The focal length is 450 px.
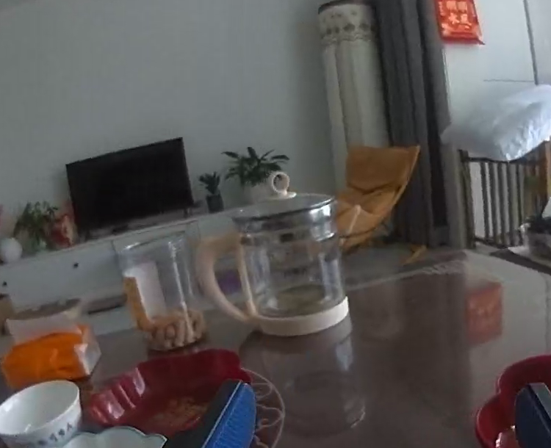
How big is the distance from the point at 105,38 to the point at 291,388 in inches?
126.24

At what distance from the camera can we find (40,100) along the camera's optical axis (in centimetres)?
293.7

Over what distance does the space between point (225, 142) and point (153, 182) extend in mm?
569

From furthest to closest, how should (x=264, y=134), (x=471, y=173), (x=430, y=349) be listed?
(x=264, y=134)
(x=471, y=173)
(x=430, y=349)

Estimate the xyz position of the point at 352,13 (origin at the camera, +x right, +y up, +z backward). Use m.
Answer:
(0.450, 1.429, -2.809)

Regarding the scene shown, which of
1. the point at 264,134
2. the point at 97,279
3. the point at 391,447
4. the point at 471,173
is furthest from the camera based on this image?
the point at 264,134

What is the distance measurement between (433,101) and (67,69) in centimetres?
255.3

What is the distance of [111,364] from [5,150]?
2.991m

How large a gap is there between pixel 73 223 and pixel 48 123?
0.756 metres

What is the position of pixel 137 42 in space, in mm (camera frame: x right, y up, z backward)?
(-1054, 1309, -3019)

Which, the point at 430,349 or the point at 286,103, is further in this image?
the point at 286,103

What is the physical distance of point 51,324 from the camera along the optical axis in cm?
60.5

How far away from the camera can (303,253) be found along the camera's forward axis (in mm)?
618

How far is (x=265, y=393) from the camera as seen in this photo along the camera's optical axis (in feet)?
1.589

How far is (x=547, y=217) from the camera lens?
0.900m

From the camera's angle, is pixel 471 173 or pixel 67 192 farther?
pixel 67 192

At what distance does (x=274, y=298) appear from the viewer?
0.643 meters

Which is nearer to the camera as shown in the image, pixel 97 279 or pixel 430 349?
pixel 430 349

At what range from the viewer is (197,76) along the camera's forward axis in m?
3.107

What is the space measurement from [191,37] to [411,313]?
2.983m

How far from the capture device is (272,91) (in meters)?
3.190

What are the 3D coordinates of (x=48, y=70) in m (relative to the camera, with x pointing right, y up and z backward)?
(-1.725, 1.132, -2.926)

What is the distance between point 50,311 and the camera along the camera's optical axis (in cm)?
265.6
